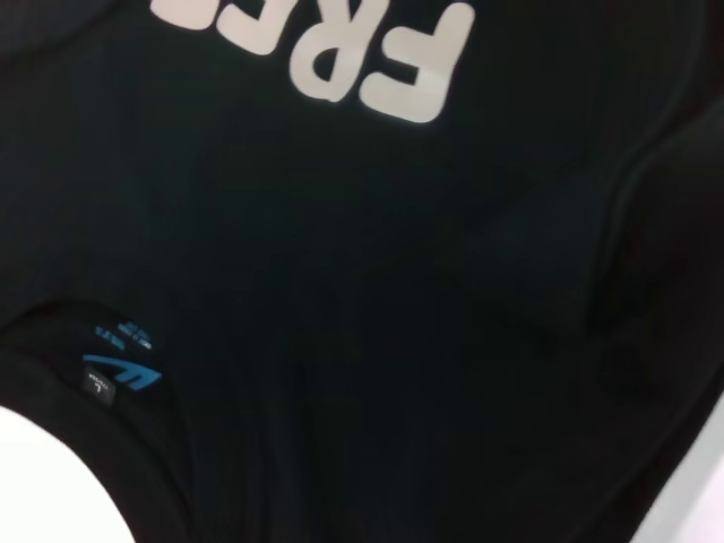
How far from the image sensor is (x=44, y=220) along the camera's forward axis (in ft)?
1.064

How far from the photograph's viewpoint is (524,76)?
0.253 meters

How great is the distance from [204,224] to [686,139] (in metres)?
0.188

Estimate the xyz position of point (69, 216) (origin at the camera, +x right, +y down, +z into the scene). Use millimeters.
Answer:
(-138, -26, 320)

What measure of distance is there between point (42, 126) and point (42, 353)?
0.110m

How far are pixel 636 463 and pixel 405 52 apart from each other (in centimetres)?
17.1

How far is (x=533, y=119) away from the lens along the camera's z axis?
0.249 metres

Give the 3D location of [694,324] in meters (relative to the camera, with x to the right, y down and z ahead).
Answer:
(0.103, 0.016, 0.220)

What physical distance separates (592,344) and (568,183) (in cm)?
5.6

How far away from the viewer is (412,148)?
26.4cm

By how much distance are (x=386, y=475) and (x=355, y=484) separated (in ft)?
0.041

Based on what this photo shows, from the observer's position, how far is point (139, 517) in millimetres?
280

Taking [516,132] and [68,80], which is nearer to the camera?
[516,132]

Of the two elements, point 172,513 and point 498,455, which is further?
point 172,513

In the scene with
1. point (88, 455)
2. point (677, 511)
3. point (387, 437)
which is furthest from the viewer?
point (88, 455)

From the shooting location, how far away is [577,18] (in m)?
0.250

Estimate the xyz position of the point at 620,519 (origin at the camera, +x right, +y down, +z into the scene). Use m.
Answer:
(0.079, 0.078, 0.217)

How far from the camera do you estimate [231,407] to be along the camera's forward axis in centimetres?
27.4

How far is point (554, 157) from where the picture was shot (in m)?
0.244

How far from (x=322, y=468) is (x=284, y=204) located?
0.105 meters

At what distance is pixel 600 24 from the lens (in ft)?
0.809

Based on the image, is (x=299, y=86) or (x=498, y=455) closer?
(x=498, y=455)

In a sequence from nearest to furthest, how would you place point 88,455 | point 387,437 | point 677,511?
point 677,511
point 387,437
point 88,455
